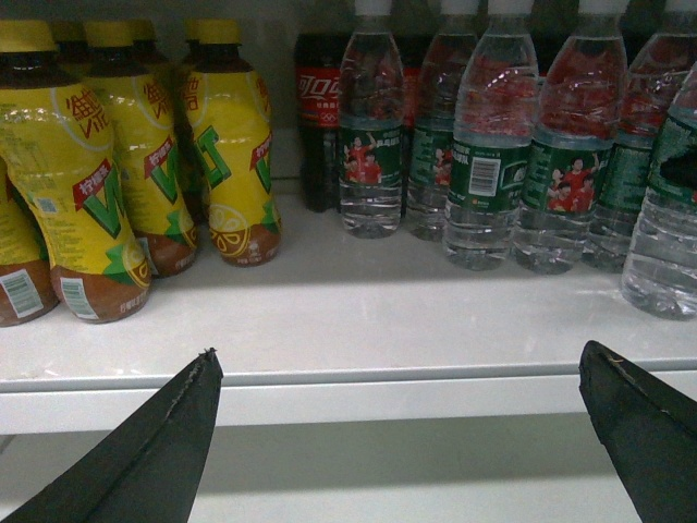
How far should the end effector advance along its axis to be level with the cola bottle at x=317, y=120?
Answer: 0.400 metres
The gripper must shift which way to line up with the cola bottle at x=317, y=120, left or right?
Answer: Left
